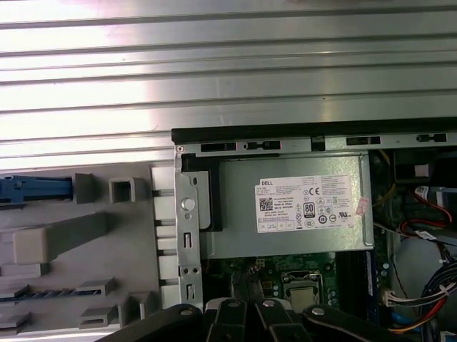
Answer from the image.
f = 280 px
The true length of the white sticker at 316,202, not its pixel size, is 7.6 centimetres.
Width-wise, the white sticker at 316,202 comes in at 4.2 centimetres.
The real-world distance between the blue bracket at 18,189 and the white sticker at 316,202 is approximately 25.8 centimetres.
